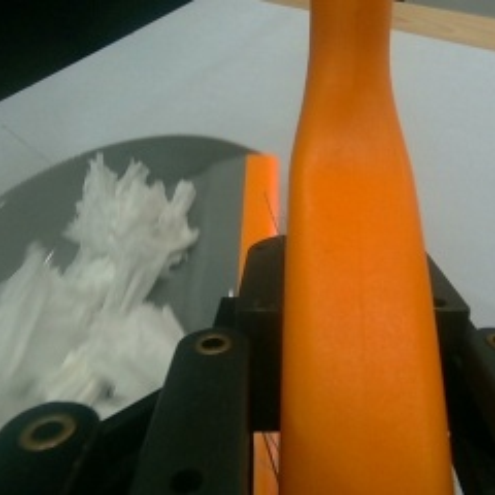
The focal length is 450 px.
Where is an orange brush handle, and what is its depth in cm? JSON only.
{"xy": [364, 425], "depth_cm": 6.4}
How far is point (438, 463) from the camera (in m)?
0.06
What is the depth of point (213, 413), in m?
0.06
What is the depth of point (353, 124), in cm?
8.9
